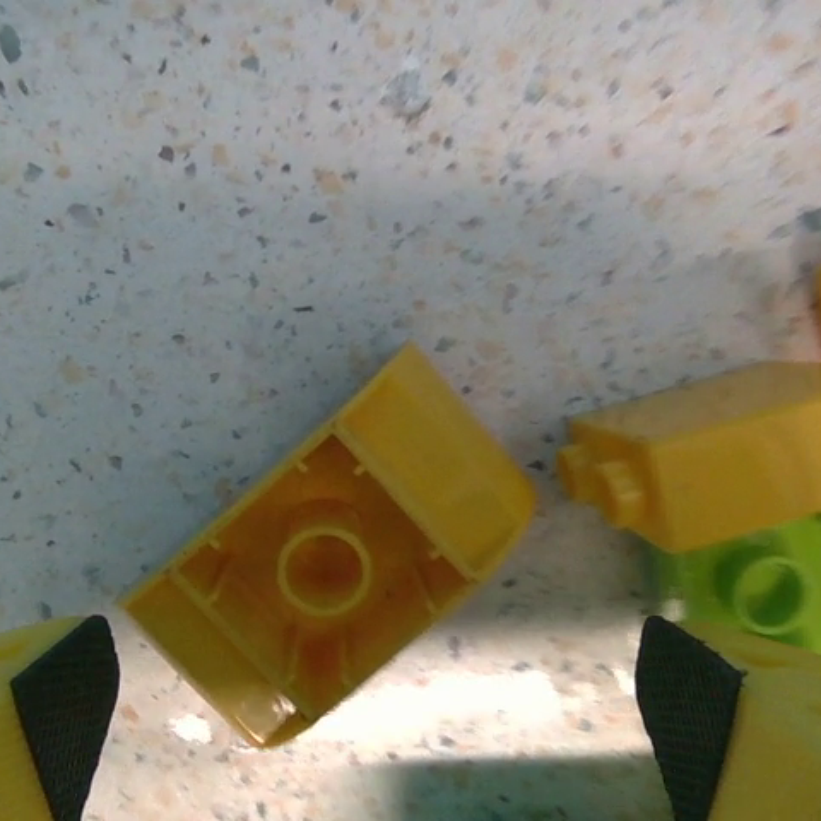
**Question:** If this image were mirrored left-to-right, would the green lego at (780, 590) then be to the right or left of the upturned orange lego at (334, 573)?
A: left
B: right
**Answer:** A

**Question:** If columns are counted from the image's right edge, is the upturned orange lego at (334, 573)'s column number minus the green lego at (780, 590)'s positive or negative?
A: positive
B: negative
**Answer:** A

